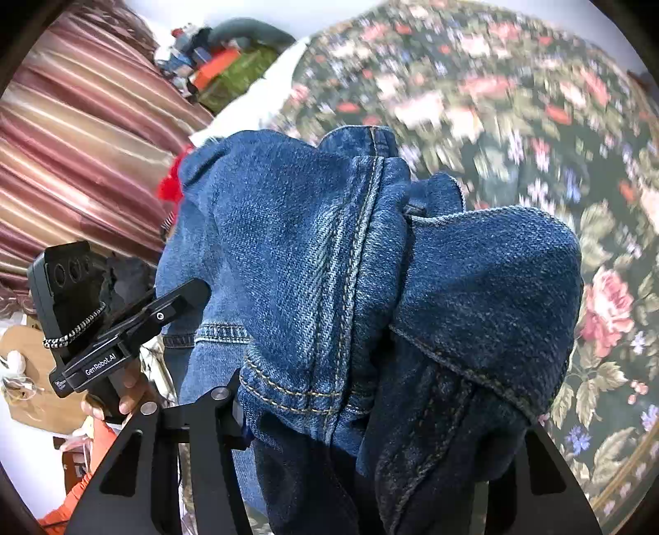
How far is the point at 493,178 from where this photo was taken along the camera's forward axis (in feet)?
0.484

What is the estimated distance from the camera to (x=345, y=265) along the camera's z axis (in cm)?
6.7

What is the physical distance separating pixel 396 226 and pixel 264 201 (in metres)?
0.043

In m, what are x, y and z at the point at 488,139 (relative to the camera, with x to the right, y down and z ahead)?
(0.123, -0.108, 0.147)

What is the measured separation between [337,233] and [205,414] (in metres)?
0.072

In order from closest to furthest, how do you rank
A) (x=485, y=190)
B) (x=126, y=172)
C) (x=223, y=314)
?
(x=223, y=314) → (x=485, y=190) → (x=126, y=172)

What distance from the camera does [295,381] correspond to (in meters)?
0.069

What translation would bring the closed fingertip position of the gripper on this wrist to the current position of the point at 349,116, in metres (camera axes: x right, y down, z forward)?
(0.021, -0.239, 0.141)

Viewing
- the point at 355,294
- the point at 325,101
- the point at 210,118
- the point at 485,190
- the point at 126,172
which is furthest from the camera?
the point at 210,118

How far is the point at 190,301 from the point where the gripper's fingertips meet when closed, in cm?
8.6

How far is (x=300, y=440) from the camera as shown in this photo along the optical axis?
0.074m

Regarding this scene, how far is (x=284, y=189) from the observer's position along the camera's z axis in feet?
0.258

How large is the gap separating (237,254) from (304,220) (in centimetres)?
2.7

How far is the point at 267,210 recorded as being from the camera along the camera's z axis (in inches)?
3.04

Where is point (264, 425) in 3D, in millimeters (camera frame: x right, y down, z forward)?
(-23, 50, 73)

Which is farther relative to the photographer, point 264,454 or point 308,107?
point 308,107

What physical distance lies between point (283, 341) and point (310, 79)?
1.712 feet

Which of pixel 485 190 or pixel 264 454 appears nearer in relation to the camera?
pixel 264 454

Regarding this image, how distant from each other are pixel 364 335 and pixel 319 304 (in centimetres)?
1.5

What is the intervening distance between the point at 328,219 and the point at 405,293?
3.1 cm

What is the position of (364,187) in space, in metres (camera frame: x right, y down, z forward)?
(0.010, -0.028, 0.074)

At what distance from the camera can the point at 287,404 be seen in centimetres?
7.0

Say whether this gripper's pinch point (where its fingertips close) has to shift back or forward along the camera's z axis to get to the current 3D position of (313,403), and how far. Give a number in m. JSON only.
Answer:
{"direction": "back", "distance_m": 0.060}

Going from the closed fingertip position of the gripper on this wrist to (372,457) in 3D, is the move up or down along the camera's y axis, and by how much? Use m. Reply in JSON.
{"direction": "down", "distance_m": 0.022}

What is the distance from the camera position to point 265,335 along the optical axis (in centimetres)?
7.5

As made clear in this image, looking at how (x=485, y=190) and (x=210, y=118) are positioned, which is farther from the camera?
(x=210, y=118)

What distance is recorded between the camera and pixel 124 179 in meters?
1.118
